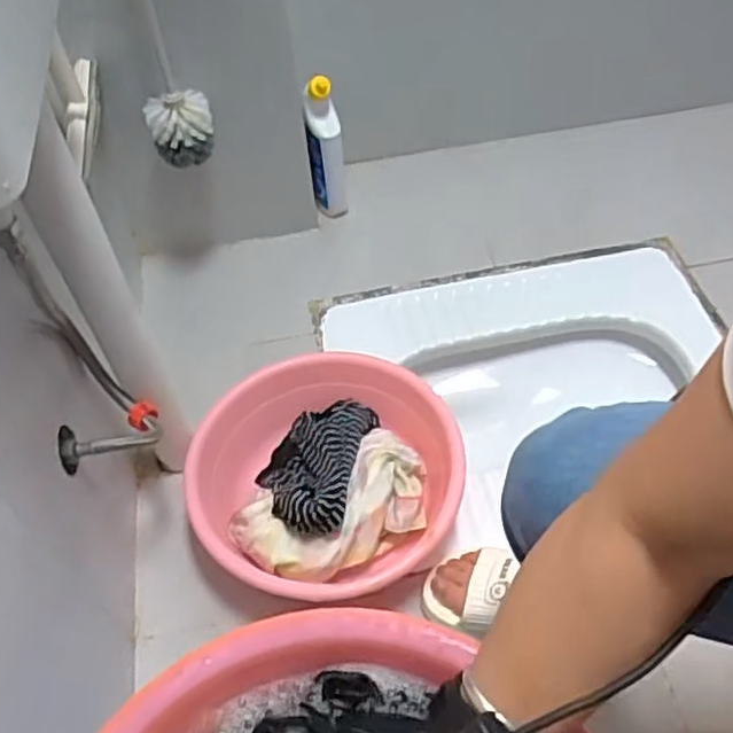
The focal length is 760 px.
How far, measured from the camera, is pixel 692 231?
145.4cm

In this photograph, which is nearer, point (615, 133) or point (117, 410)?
point (117, 410)

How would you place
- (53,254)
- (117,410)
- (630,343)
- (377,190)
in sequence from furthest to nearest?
(377,190) > (630,343) > (117,410) > (53,254)

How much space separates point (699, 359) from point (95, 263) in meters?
0.79

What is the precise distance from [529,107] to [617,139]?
0.21 m

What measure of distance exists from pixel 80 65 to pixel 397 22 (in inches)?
17.56

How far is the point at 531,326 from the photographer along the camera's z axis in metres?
1.06

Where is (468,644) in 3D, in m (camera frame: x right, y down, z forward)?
(0.065, 0.177, 0.481)

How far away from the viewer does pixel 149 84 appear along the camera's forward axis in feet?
3.03

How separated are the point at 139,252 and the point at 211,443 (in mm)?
395

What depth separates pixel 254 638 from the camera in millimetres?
491

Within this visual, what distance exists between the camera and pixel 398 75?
116.8 centimetres

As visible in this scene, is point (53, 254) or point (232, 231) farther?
point (232, 231)

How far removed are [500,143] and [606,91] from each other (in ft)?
0.60

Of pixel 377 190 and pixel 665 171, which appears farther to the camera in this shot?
pixel 665 171

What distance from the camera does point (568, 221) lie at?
4.680ft

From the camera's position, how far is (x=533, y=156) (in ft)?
4.32

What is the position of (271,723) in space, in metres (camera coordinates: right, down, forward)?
(-0.061, 0.229, 0.487)

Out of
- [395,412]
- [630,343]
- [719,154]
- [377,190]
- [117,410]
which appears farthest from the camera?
[719,154]

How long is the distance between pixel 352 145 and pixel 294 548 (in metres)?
0.73

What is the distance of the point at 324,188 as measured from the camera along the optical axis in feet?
3.83

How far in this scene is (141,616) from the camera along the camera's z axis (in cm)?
80.8

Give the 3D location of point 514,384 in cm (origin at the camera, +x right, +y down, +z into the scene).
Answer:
(21.5, 2.7, 109.7)
